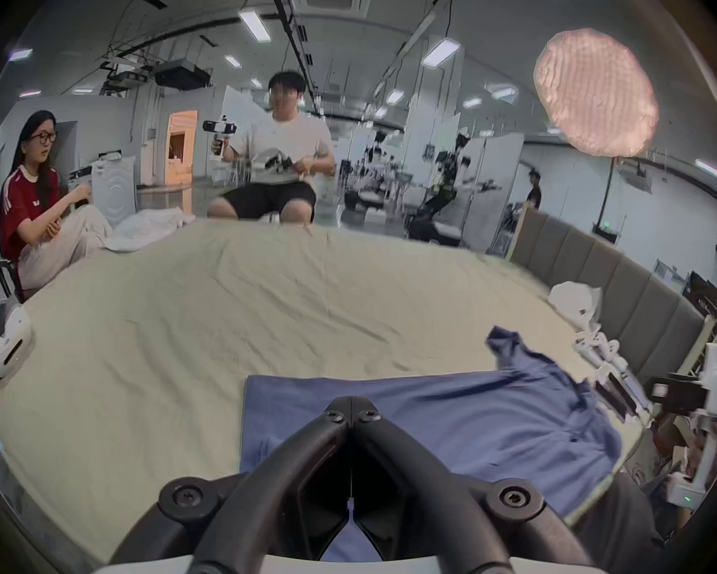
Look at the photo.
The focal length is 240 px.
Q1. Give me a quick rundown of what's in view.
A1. A black gripper is over a bed with a pale yellowish sheet, and a blue garment lies partly crumpled in front of it. Two people sit at the far side and left of the bed, with a grey padded headboard on the right. Behind them is a big indoor workspace with strip lights and equipment.

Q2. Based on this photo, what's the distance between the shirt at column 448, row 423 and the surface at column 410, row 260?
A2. 0.634 m

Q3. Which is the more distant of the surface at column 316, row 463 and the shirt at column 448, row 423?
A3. The shirt at column 448, row 423

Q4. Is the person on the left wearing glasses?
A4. Yes, they are.

